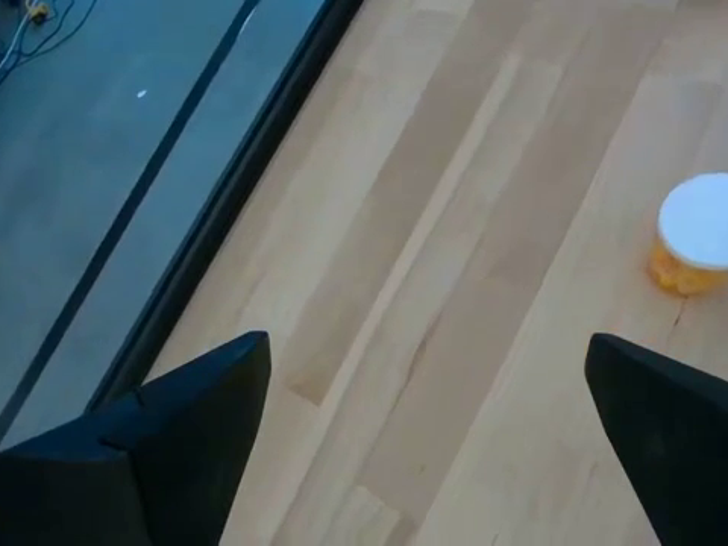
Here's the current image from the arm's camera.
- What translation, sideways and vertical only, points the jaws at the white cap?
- right 0.140 metres, up 0.008 metres
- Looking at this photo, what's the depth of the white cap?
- roughly 0.217 metres
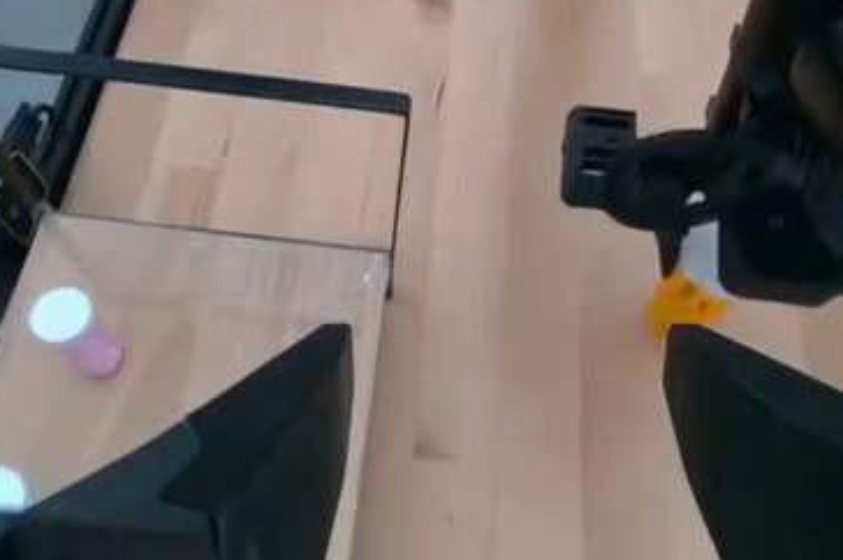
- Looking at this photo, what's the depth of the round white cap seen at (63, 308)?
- roughly 0.332 metres
